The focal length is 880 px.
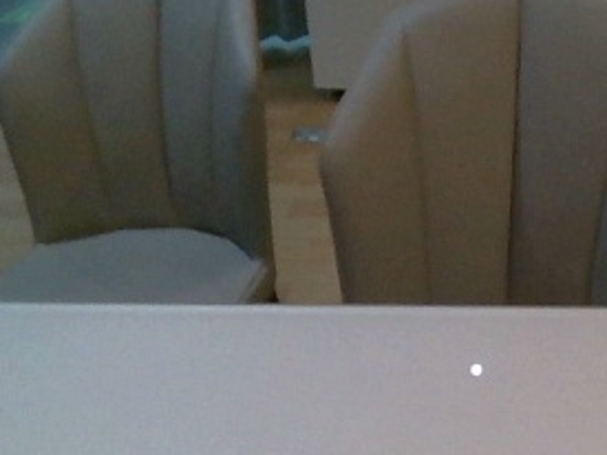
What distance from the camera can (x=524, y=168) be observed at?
40.50 inches

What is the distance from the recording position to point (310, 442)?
2.187ft

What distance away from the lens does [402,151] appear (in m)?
1.016

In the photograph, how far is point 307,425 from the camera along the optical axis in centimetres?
68.7

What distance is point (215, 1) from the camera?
4.291 feet
